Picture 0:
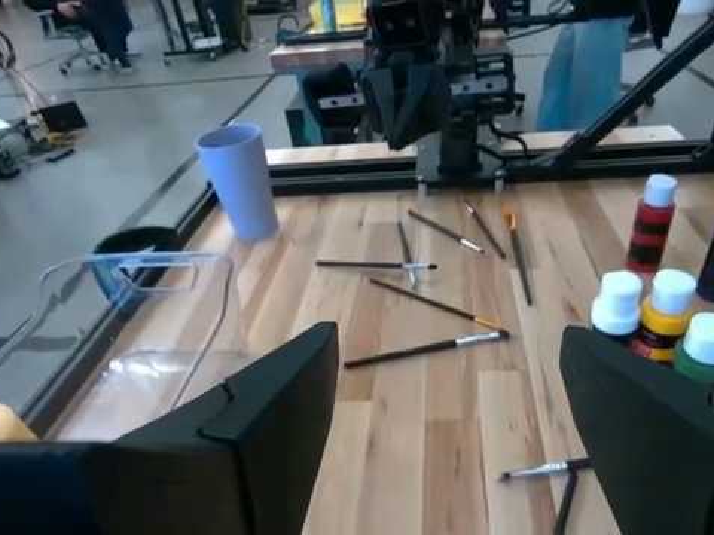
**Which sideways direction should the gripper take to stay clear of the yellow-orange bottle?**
left

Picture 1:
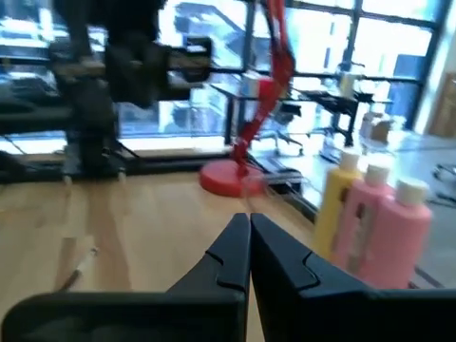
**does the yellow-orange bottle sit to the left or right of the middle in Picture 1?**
right

